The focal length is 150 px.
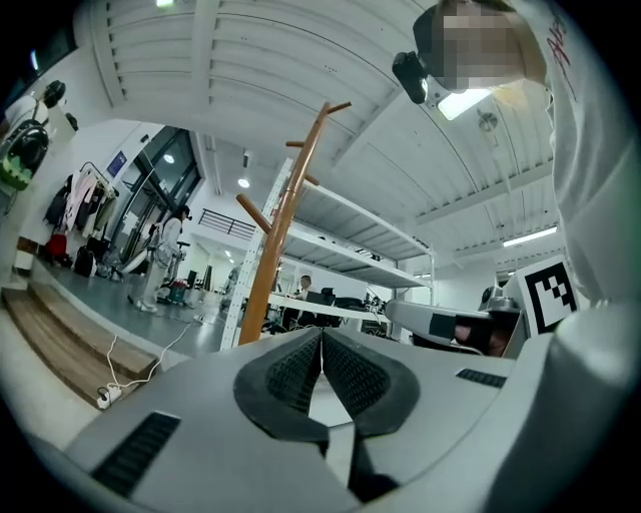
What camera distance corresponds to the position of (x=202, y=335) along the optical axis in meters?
1.485

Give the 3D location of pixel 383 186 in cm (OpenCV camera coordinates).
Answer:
(99.4, -109.6, 218.8)

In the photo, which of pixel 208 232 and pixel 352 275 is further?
pixel 208 232

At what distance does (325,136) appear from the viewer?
1.591 metres

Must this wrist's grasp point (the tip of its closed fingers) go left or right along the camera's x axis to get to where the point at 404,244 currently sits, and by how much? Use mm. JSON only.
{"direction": "right", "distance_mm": 983}

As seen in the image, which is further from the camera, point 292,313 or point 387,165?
point 292,313

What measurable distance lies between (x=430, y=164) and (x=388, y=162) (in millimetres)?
576

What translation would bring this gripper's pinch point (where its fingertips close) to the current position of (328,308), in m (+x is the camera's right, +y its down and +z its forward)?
(0.039, 0.278, 0.814)

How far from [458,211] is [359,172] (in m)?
1.811

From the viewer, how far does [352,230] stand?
5.348ft

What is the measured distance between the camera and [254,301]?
0.715ft

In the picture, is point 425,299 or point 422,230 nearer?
point 422,230

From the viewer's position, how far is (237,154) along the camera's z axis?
415.2 centimetres

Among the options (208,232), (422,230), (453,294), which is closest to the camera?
(422,230)

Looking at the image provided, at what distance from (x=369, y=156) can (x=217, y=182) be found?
21.745 feet

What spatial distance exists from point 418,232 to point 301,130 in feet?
9.050

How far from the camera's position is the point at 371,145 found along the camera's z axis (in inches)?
62.45

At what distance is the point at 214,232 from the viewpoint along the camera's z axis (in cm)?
587.3

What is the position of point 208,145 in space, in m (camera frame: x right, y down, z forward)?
(-3.782, -3.729, 3.760)

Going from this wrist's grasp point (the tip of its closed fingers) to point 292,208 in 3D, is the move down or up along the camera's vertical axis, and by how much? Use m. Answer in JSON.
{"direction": "up", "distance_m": 0.144}

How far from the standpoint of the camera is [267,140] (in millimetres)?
1548

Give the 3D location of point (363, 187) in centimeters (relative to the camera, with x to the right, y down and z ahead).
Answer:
(67.8, -108.4, 225.2)

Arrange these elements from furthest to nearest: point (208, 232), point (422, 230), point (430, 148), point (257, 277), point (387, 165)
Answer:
point (208, 232)
point (422, 230)
point (387, 165)
point (430, 148)
point (257, 277)

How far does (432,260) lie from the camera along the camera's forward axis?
1693 mm

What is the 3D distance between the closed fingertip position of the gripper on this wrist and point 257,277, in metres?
0.162

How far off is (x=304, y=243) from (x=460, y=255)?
182.99 inches

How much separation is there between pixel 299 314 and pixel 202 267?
6136mm
